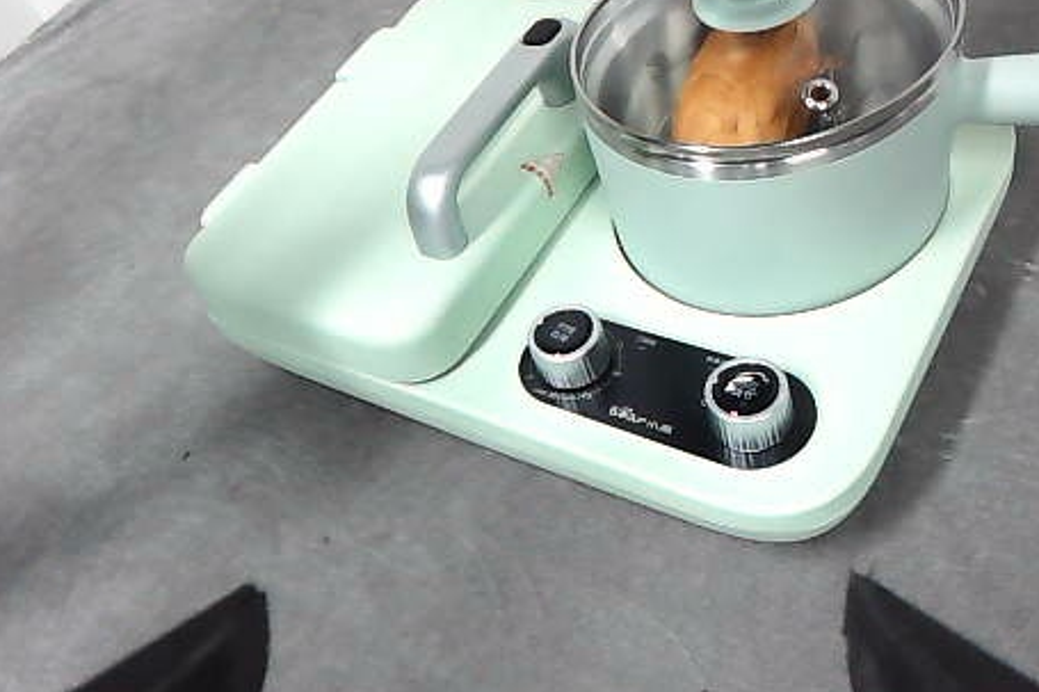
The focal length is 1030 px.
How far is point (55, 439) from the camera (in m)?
0.59
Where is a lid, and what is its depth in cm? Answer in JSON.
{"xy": [884, 17], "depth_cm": 43.9}
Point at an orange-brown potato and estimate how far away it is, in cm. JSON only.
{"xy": [743, 87], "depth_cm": 41.4}
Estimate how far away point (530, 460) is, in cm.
45.8
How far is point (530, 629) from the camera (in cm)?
44.1
